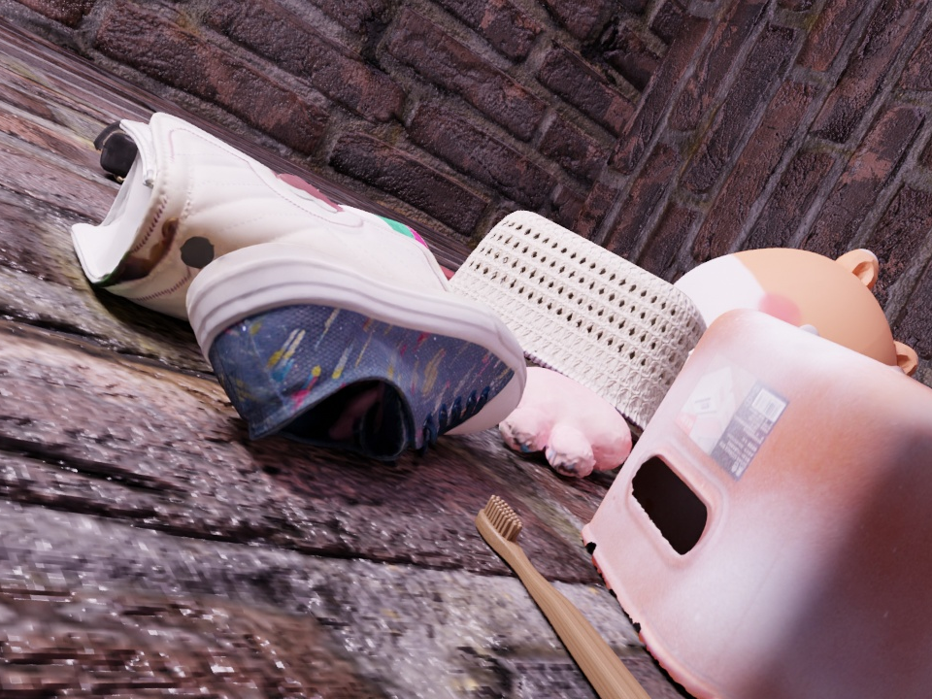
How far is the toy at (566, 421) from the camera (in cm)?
63.1
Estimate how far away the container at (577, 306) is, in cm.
78.9
